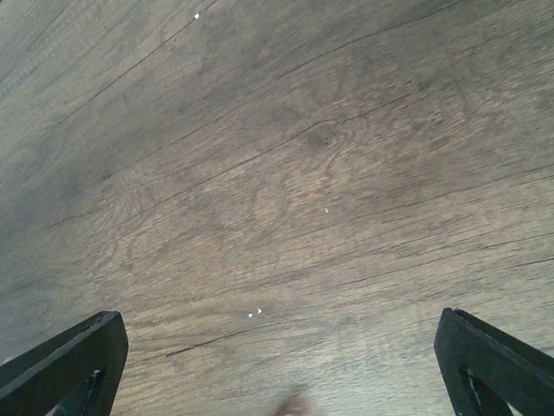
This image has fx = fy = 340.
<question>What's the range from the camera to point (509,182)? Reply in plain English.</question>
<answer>17.5 cm from the camera.</answer>
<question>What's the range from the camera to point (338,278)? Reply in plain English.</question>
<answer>20.8 cm from the camera.</answer>
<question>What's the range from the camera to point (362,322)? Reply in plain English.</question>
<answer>20.2 cm from the camera.</answer>
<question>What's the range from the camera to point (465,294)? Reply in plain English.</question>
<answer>18.1 cm from the camera.</answer>
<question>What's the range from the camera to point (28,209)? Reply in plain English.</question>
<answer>33.1 cm from the camera.</answer>
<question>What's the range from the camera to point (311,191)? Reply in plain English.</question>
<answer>21.7 cm from the camera.</answer>
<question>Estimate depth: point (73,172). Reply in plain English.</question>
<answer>About 30.7 cm.</answer>
